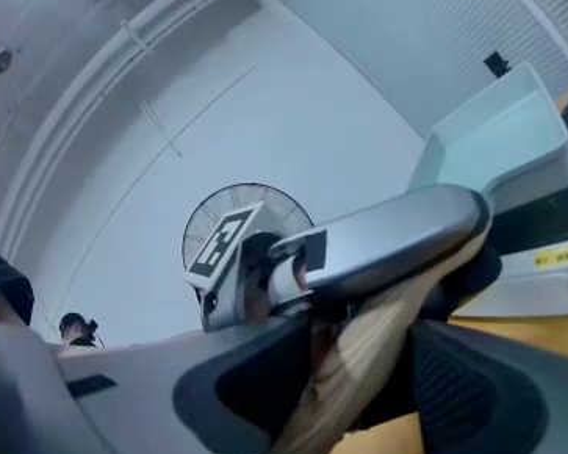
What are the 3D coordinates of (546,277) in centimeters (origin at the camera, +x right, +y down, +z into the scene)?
(16.6, 4.1, 9.3)

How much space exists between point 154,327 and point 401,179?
2.387 meters

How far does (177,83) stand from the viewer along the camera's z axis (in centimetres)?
192.4

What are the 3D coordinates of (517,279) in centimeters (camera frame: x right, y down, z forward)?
(16.0, 4.4, 11.5)

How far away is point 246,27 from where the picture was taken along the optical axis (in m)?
1.791

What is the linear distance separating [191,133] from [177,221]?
705mm

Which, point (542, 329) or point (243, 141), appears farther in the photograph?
point (243, 141)

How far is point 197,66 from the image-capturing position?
1.887 m

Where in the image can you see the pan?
[503,146]

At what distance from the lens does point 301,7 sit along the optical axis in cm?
132.6

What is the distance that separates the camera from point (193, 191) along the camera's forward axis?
191.0 cm

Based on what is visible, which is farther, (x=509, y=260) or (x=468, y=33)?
(x=468, y=33)

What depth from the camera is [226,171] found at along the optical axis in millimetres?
1851

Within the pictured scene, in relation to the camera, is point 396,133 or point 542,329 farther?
point 396,133

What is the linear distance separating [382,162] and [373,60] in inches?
27.96

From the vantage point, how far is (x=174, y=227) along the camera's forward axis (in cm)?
195.3

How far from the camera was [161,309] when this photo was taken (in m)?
2.010

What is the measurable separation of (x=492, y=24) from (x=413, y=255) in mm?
1015
